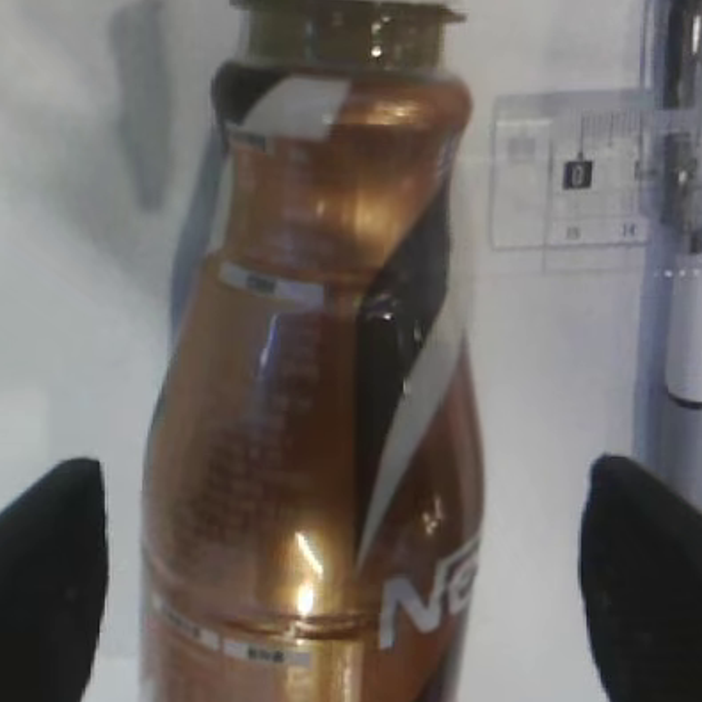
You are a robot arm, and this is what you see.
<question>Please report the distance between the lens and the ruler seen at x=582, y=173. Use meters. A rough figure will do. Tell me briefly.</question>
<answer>The ruler seen at x=582, y=173 lies at roughly 0.16 m from the camera.</answer>
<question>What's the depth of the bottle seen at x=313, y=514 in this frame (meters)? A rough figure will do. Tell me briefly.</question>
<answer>From the lens, the bottle seen at x=313, y=514 is about 0.12 m away.</answer>
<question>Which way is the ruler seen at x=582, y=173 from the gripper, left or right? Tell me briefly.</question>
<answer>Compared with the jaws, the ruler seen at x=582, y=173 is off to the right.</answer>
